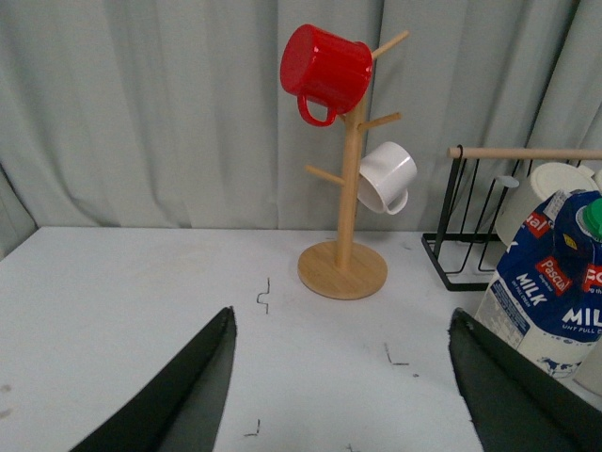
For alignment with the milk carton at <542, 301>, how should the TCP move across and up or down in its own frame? 187 mm right, 131 mm down.
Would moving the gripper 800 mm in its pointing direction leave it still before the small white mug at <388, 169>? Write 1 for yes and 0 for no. 0
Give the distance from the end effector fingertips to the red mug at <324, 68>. Approx. 293 mm.
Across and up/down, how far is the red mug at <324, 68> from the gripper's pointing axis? 13 mm right, 28 mm up.
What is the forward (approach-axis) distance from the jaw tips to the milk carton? Approx. 156 mm.
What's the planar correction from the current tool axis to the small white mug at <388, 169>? 98 mm right, 95 mm down.
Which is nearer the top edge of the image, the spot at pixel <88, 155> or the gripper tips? The spot at pixel <88, 155>.
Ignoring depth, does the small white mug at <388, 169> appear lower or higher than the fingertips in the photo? Higher.
